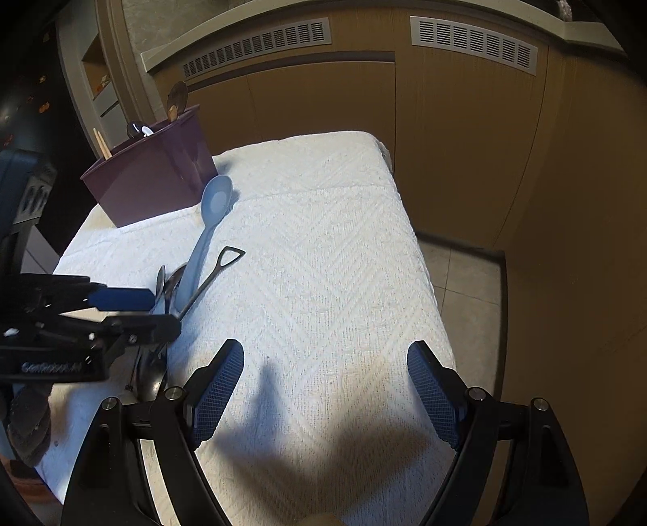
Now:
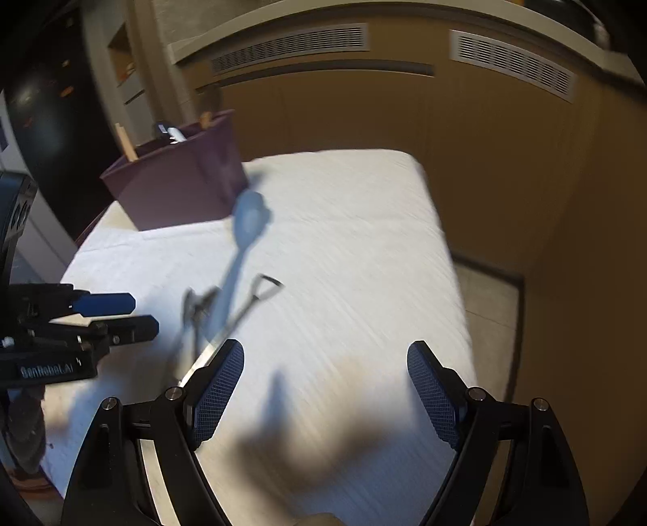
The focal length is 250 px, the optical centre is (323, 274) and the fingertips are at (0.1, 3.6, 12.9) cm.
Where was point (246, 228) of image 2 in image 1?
[213, 209]
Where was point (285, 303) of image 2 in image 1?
[247, 268]
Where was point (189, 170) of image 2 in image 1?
[162, 166]
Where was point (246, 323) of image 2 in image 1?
[211, 290]
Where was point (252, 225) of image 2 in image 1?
[218, 206]
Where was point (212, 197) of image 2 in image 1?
[183, 187]
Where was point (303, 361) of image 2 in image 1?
[267, 320]
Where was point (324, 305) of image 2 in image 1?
[284, 265]
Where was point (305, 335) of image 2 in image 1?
[266, 294]
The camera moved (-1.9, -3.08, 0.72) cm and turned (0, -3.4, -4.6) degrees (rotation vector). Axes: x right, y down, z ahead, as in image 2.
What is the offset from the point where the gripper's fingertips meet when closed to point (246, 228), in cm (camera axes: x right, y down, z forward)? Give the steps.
Same point in image 1: (213, 209)
Lens distortion: too large to triangulate
Depth by eye ≈ 22.7 cm
Right of the camera ≈ -7.3 cm
Down from the camera ≈ -4.4 cm
Offset = (right, down, depth) − fingertips = (-7.3, -4.4, 22.7) − (0.1, 3.6, 12.9) = (-7.4, -8.0, 9.8) cm
Would closing now pinch that exact spot? no
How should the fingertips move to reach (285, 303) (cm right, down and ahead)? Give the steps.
Same point in image 1: (247, 268)
Lens distortion: small
Without the rotation = (247, 268) rotated by (0, 3.4, 4.6) degrees = (264, 263)
Disparity in y = 263 − 303 = -40 px
Pixels from centre = 263 − 274 = -11 px
Depth = (focal length × move down − pixels from centre × move ahead) / disparity = (250 × (-3.08) − (-11) × 0.72) / (-40) = (-770 − (-7.92)) / (-40) = -762.08 / (-40) = 19.1 cm
Right of the camera = (x − centre x) × depth / focal length = (285 − 323) × 19.1 / 250 = -2.9 cm
Down from the camera = (y − centre y) × depth / focal length = (303 − 274) × 19.1 / 250 = 2.2 cm
Offset = (right, down, depth) − fingertips = (-2.9, 2.2, 19.1) − (0.1, 3.6, 12.9) = (-3.0, -1.4, 6.2) cm
Would closing now pinch that exact spot? no
